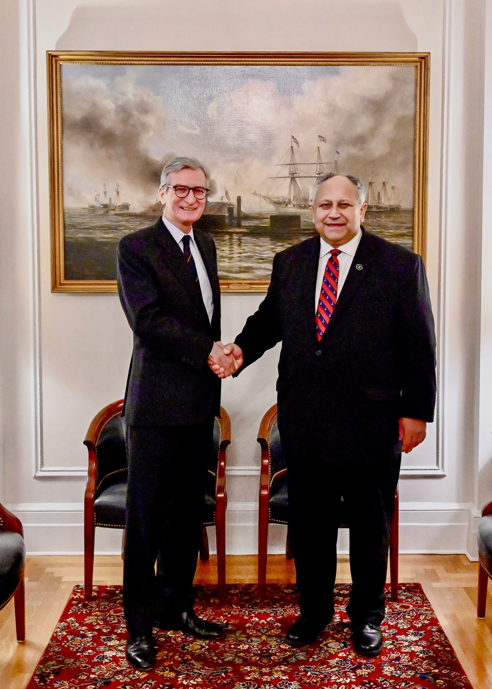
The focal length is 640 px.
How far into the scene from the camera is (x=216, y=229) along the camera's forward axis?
3.65 m

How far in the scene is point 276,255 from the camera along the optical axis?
277 centimetres

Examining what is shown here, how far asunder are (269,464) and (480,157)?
204 centimetres

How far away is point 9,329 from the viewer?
3.68 m

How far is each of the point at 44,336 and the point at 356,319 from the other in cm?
199

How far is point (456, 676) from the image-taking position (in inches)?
98.9

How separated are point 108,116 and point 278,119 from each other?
94 centimetres

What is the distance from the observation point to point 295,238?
366 cm

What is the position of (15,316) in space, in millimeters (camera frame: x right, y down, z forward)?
(-1321, -162, 3680)

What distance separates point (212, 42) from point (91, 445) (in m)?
2.29

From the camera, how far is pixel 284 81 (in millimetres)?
3592

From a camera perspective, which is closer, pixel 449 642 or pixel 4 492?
pixel 449 642

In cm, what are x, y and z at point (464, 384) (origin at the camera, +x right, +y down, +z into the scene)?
(127, 23, 375)

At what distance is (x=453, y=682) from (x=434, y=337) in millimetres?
1328

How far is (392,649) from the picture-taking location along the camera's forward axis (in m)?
2.71

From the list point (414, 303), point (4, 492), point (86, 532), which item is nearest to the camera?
point (414, 303)

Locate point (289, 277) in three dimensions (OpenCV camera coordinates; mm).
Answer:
(183, -282, 2697)

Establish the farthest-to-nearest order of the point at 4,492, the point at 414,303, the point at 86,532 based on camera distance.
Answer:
1. the point at 4,492
2. the point at 86,532
3. the point at 414,303

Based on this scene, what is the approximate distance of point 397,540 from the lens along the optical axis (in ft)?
10.7

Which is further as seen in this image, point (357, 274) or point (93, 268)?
point (93, 268)

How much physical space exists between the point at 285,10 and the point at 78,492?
9.76ft

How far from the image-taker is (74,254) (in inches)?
144

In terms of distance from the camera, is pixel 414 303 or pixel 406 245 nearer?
pixel 414 303
